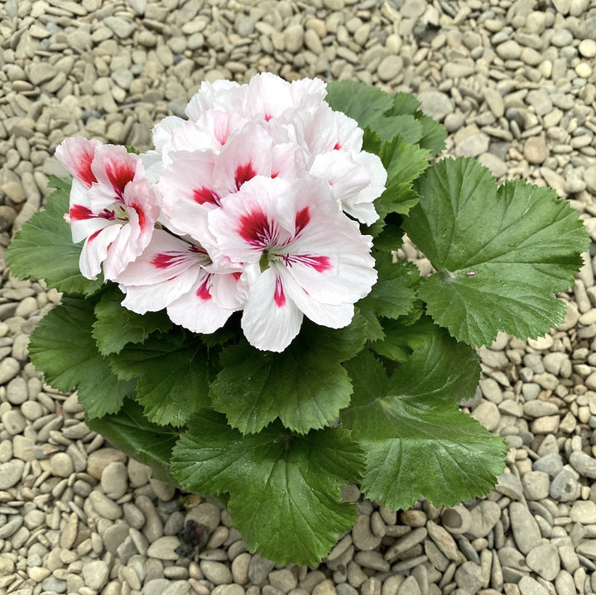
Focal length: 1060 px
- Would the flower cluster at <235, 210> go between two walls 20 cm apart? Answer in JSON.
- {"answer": true}
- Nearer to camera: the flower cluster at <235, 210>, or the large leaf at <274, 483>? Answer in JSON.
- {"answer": "flower cluster"}
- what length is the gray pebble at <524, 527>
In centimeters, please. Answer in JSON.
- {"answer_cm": 2.9}
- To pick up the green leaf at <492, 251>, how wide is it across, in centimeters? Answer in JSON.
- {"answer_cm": 10.7}
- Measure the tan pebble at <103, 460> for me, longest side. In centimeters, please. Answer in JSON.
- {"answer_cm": 2.3}
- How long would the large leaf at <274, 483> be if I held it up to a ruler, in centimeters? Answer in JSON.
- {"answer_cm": 9.4}
